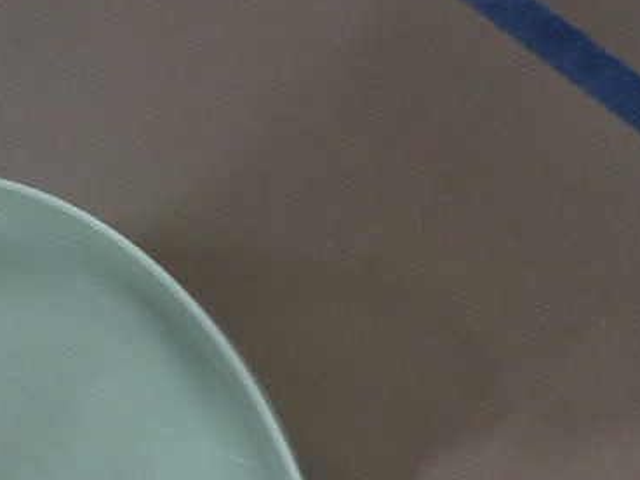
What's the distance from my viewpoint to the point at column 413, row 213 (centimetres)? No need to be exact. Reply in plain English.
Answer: The point at column 413, row 213 is at a depth of 19 centimetres.
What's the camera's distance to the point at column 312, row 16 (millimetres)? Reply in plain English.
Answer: The range from the camera to the point at column 312, row 16 is 199 millimetres.
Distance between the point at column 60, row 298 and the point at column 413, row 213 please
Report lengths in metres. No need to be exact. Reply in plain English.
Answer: A straight line from the point at column 60, row 298 to the point at column 413, row 213 would be 0.09 metres long.
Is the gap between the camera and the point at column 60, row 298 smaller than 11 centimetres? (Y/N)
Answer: N
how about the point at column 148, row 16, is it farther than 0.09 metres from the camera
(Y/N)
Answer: Y
